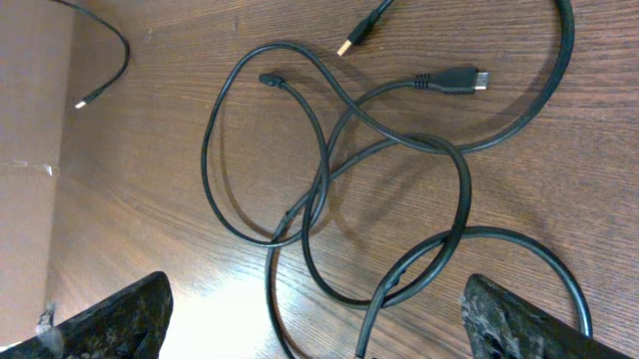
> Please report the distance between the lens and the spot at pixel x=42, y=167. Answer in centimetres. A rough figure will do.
73 centimetres
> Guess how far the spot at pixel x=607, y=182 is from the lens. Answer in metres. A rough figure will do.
0.16 metres
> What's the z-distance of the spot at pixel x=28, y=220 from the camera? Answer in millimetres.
726 millimetres
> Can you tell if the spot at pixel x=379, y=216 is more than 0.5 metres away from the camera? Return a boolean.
false
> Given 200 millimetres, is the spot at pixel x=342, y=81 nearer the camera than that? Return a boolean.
false
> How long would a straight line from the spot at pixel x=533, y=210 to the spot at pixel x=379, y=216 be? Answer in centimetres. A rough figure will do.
9 centimetres
